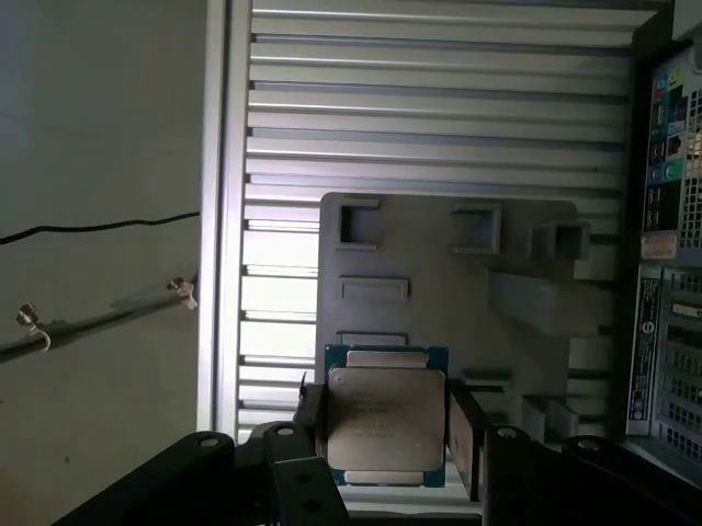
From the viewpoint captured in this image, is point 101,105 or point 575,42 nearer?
point 575,42

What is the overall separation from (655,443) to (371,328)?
247 millimetres

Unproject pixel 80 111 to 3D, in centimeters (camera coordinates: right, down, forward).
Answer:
(-77.0, -44.6, 121.7)

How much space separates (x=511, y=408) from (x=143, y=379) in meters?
1.157

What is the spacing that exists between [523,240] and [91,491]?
1.459 metres

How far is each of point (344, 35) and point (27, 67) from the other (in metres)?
1.299

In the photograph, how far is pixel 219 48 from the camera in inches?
14.43

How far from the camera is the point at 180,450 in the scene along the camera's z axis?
0.100 m

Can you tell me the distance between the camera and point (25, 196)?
1229mm

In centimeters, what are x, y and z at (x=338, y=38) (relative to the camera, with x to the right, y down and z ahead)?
(-1.2, -19.6, 36.7)

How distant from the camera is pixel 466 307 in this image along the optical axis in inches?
14.53

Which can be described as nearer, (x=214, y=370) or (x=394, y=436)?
(x=394, y=436)

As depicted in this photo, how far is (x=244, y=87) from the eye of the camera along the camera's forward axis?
1.210ft

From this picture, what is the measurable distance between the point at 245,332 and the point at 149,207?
997 mm

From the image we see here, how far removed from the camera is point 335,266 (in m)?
0.368

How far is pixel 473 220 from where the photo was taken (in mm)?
365

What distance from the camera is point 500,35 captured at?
1.194ft

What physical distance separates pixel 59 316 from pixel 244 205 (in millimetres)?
1162

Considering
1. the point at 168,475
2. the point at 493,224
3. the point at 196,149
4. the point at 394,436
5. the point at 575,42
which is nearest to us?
the point at 168,475

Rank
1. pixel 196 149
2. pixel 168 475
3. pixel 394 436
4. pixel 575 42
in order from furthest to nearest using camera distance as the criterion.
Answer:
pixel 196 149 → pixel 575 42 → pixel 394 436 → pixel 168 475

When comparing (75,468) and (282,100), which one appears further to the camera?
(75,468)

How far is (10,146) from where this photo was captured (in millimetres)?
1224

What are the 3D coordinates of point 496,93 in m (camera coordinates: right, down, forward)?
(0.123, -0.149, 0.367)
